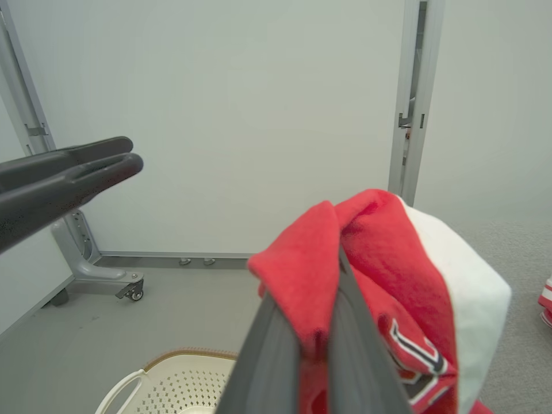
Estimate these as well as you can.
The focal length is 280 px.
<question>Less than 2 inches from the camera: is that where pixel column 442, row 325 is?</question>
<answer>nope</answer>
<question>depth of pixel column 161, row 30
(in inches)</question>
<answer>27 inches</answer>
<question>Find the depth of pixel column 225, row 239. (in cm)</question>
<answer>91 centimetres</answer>
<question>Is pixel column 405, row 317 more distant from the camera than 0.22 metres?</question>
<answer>nope</answer>
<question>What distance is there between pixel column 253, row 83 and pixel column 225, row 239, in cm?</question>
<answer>47 centimetres</answer>
